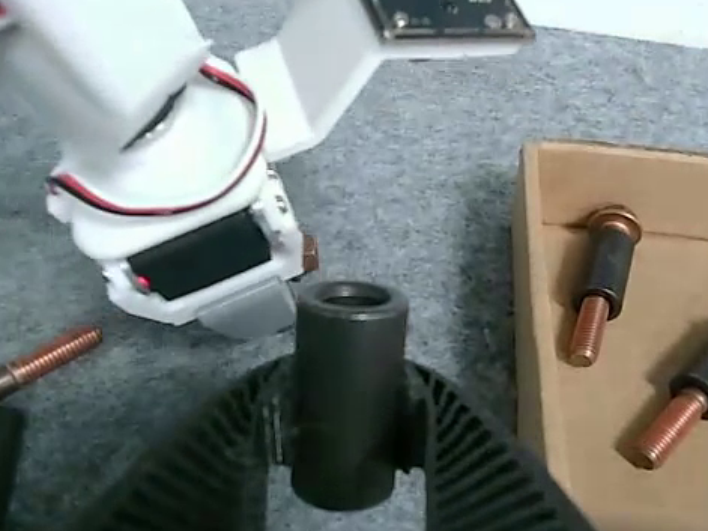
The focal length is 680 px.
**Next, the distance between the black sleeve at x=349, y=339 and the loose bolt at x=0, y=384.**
About 15.7 centimetres.

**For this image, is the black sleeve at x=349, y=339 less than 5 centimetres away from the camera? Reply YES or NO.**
NO.

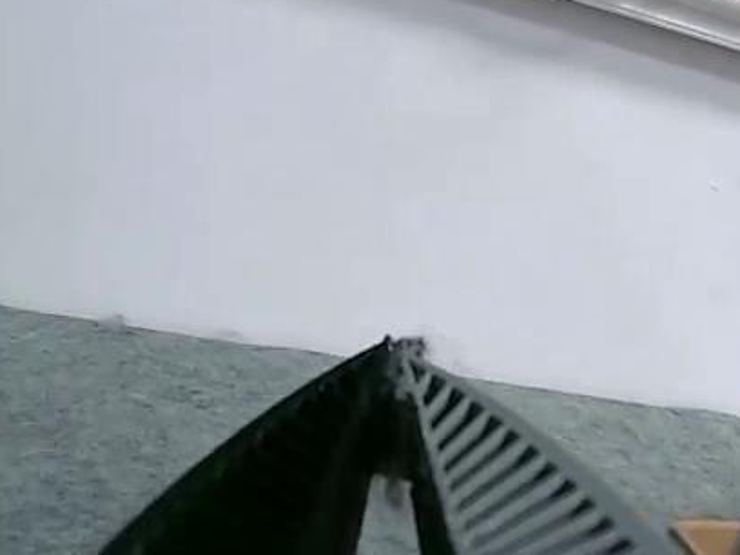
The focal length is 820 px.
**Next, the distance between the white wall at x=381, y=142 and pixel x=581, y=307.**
About 17.2 centimetres.

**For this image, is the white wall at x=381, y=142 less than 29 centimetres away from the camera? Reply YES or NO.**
NO.

